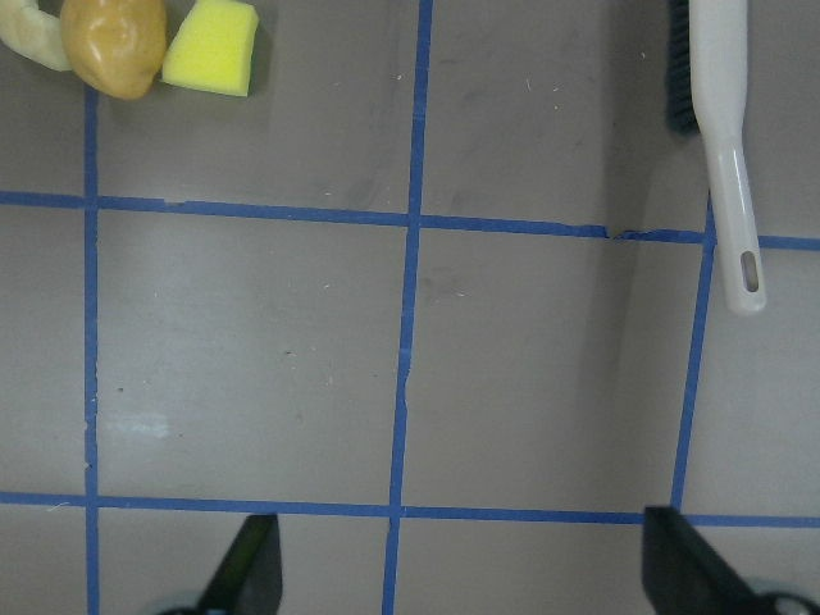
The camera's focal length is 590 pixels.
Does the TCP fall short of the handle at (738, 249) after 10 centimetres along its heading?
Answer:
Yes.
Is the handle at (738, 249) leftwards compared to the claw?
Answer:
No.
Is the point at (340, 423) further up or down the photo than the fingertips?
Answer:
Up.
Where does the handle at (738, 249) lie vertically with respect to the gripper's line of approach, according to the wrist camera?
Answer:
Up: 7.3 centimetres.
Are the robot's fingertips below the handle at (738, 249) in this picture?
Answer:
Yes.
